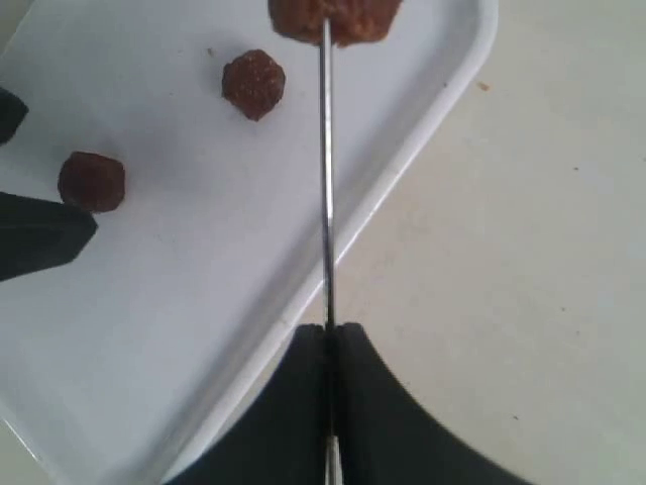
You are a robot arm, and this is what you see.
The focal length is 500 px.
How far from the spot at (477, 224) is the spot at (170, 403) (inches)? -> 5.5 in
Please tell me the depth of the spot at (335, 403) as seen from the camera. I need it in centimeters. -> 10.8 cm
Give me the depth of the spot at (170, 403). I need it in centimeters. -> 20.2 cm
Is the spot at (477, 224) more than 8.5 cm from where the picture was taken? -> yes
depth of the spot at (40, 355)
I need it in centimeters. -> 22.3 cm
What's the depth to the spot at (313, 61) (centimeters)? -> 19.7 cm
